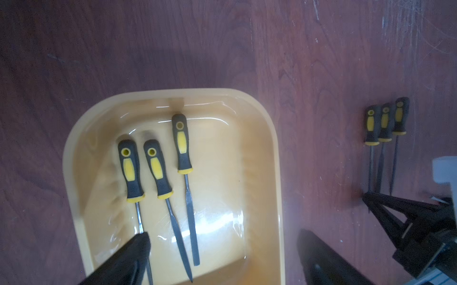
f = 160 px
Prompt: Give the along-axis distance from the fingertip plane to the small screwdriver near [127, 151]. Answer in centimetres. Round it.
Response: approximately 8 cm

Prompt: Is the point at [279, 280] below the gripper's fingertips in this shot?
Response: yes

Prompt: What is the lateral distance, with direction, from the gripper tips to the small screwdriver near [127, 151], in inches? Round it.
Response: 4 in left

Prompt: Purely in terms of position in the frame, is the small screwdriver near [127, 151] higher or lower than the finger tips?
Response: higher

